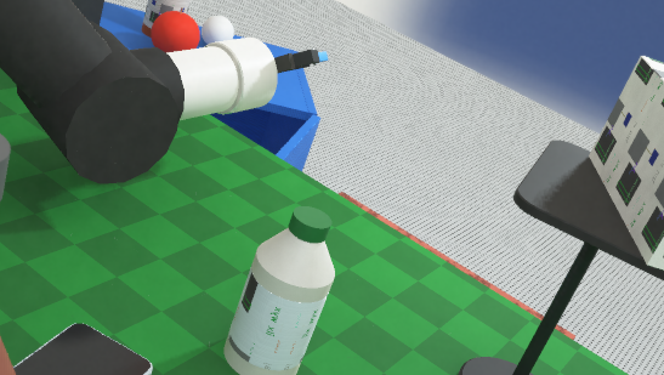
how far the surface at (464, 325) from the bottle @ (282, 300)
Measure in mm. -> 268mm
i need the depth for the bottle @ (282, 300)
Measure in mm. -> 645mm
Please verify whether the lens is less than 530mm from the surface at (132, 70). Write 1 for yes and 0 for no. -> 0
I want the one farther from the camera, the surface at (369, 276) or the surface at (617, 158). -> The surface at (369, 276)
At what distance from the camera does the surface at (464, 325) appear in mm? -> 851mm
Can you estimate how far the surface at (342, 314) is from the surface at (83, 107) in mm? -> 294mm
